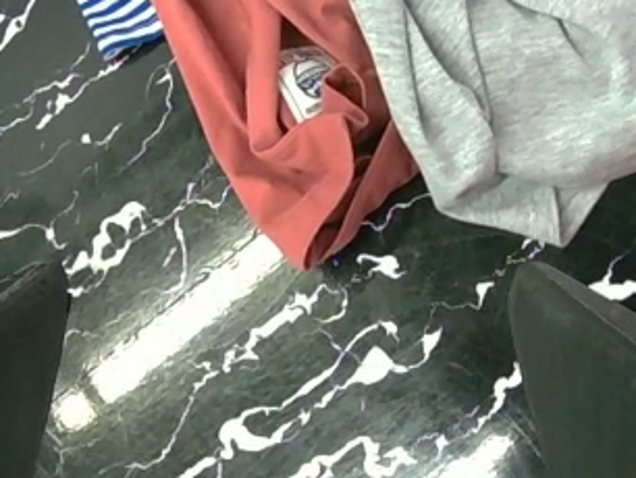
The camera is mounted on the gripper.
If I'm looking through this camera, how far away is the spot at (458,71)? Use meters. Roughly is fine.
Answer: 0.35m
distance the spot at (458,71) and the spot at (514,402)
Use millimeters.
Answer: 149mm
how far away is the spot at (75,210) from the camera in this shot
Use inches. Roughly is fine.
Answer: 18in
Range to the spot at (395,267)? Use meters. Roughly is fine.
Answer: 0.40m
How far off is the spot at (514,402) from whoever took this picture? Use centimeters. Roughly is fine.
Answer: 37cm
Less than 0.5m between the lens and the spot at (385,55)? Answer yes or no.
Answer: Yes
